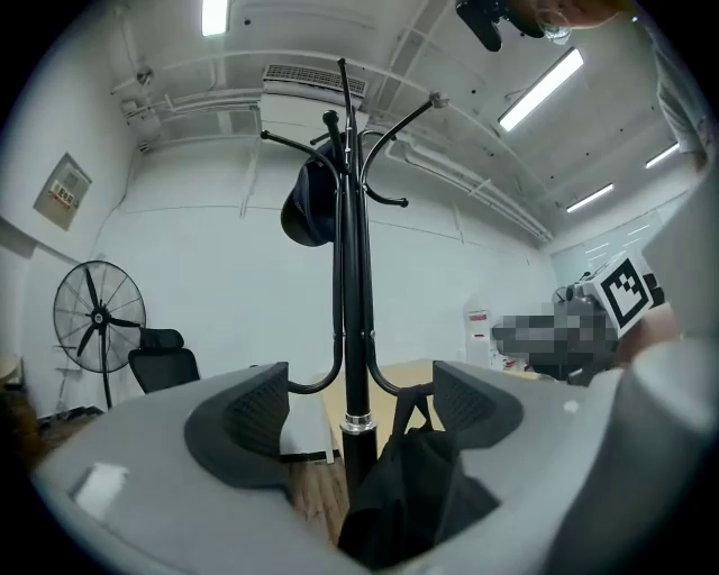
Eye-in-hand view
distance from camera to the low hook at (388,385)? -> Roughly 18.2 cm from the viewpoint.
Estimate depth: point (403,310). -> Roughly 148.0 cm.
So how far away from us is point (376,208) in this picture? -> It's about 167.1 cm away.
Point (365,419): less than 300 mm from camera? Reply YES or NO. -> YES
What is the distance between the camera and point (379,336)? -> It's 134.6 cm away.
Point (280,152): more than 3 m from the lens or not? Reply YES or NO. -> NO
